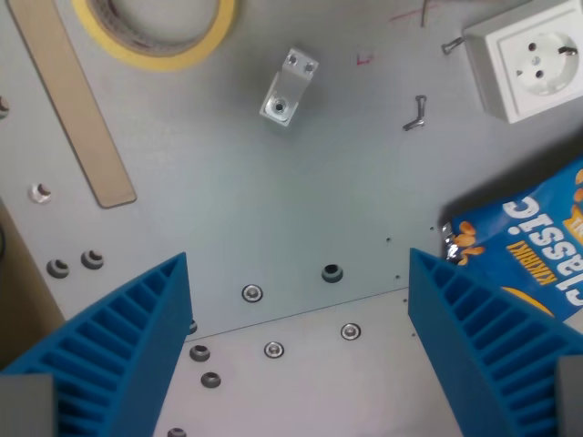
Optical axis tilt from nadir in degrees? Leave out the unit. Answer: 23
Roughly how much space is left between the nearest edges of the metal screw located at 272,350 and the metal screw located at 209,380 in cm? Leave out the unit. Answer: 5
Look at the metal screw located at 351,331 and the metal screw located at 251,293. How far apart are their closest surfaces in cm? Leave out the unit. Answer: 8
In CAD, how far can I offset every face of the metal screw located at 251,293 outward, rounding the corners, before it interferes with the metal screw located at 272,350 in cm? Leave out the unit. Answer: 4
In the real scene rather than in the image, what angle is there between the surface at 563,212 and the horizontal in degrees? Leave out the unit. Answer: 19
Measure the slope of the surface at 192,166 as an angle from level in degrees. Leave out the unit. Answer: 0
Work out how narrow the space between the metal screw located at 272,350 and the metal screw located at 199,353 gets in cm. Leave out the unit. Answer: 5
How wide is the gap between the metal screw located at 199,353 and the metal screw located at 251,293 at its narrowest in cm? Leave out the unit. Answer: 6
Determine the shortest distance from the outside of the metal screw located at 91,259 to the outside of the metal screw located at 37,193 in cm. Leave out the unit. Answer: 5
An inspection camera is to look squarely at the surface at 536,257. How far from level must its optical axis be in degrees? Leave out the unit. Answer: 87
